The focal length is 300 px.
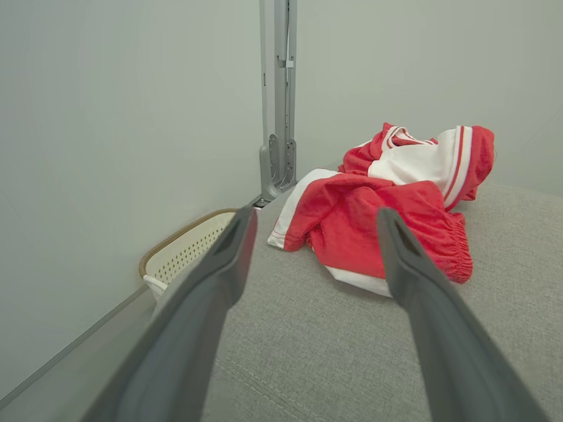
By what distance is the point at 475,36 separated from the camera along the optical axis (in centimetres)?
63.1

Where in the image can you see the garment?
(381, 203)

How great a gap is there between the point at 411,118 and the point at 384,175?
555 millimetres

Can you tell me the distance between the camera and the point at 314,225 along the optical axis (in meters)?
0.318

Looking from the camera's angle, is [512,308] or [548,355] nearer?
[548,355]

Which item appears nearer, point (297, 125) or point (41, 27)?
point (41, 27)

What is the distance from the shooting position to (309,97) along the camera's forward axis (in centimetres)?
93.3

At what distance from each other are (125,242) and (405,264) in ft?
2.033

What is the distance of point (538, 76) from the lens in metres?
0.595

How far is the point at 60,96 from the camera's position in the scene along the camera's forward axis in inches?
17.27

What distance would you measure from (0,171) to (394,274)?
0.517 metres

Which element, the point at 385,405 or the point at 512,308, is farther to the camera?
the point at 512,308

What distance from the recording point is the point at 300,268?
309 mm

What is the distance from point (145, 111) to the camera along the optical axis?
22.25 inches

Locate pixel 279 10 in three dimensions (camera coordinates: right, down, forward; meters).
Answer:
(-0.007, -0.580, 0.838)

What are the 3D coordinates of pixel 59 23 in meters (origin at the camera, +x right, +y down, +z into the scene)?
(-0.304, -0.257, 0.410)

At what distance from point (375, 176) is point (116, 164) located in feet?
1.470

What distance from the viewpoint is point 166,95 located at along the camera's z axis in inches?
23.35
